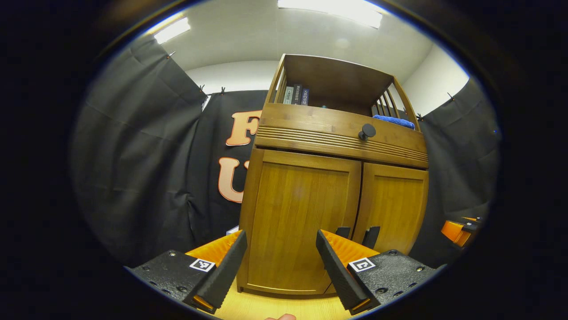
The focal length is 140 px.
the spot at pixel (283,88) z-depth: 61.7 cm.
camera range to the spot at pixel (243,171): 90.0 cm.
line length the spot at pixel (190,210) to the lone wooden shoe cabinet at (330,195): 98.7 cm.
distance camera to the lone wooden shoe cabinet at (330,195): 31.1 cm.
